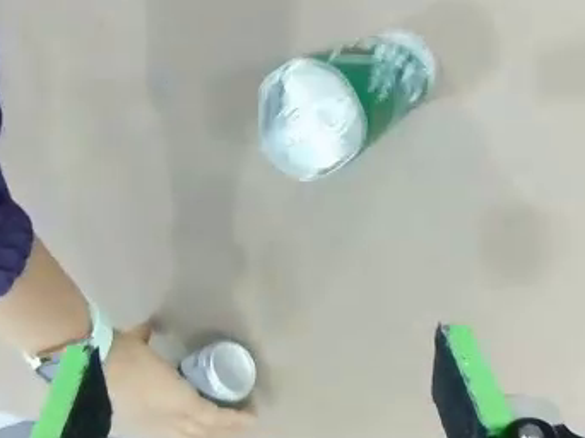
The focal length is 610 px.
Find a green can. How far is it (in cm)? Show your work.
Location: (329, 103)
Opposite edges: (322, 52), (369, 146)
Size in the image = sqrt((369 - 322)^2 + (146 - 52)^2) = 105 px
Physical size ≈ 4.5 cm
Distance = focal length * physical size / size in the image = 610 * 4.5 / 105 = 26.1 cm
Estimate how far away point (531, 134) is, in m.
0.347
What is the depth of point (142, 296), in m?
0.551
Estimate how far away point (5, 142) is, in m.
0.603
